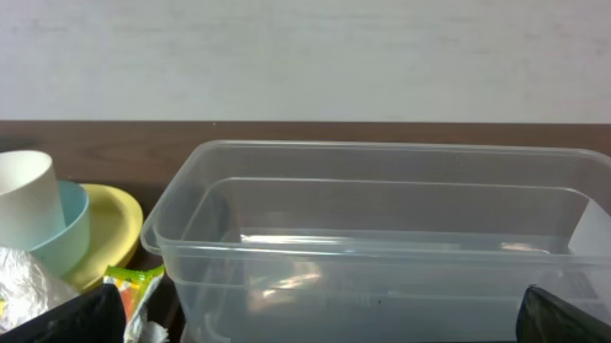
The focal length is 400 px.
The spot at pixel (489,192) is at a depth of 327mm.
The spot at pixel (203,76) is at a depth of 604mm.
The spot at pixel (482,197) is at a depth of 330mm.
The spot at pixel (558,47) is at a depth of 555mm.
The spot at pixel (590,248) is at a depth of 298mm.
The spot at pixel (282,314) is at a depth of 246mm.
